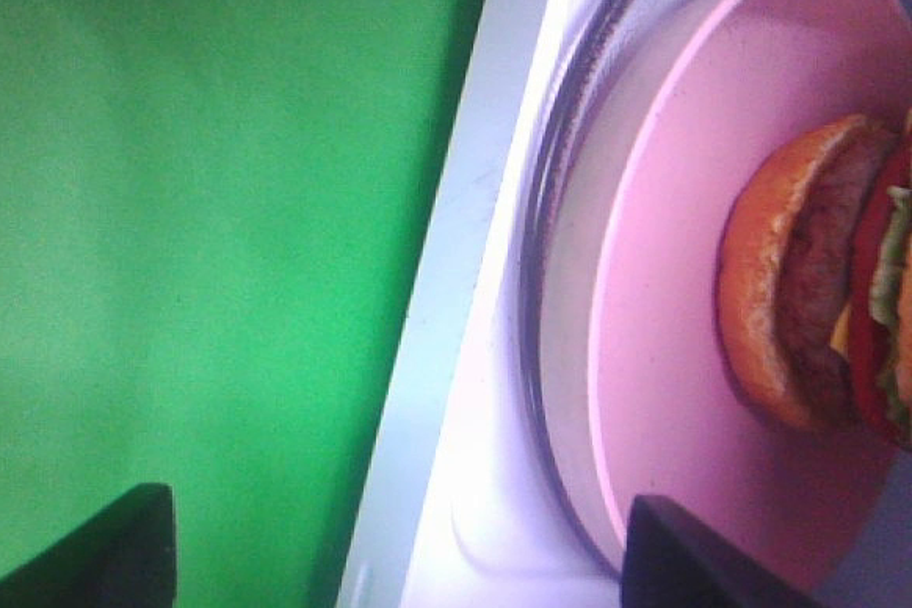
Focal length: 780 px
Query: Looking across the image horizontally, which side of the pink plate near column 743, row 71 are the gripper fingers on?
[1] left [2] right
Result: 1
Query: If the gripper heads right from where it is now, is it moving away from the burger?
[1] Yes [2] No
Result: 2
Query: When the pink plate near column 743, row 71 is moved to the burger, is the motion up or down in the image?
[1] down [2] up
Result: 1
